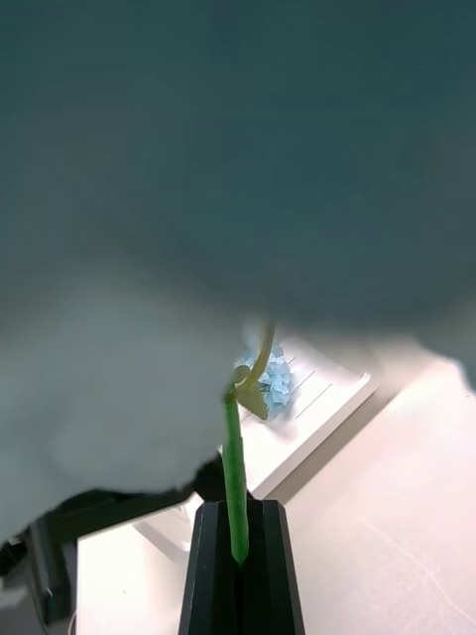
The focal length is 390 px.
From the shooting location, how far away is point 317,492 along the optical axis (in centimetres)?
47.9

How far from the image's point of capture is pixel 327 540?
42.9cm

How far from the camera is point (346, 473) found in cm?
47.3

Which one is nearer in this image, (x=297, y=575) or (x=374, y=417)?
(x=297, y=575)

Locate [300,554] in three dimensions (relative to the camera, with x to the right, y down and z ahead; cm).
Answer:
(7.7, 26.6, 43.6)

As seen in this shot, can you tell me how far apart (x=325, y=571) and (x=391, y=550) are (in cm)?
7.4

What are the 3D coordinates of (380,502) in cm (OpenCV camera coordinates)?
(16.2, 20.2, 42.4)

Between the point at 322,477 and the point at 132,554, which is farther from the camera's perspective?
the point at 132,554

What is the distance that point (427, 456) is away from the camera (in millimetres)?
429

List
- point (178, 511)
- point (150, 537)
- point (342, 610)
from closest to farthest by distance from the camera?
1. point (342, 610)
2. point (150, 537)
3. point (178, 511)

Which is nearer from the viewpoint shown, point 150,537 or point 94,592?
point 150,537

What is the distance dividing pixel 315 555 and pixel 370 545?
63mm

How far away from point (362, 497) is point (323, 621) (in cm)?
12.7

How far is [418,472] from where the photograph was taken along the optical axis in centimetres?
42.3

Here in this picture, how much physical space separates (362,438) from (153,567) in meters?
0.348

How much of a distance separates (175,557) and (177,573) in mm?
60

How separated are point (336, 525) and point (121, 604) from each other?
1.093ft

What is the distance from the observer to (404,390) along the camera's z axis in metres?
0.508

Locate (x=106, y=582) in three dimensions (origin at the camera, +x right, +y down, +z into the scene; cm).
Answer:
(-19.1, 39.9, 58.2)

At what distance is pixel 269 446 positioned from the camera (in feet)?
1.851

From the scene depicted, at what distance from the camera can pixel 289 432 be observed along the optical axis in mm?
562

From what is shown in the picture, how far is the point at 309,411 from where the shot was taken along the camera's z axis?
566mm

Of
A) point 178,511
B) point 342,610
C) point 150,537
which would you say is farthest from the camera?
point 178,511
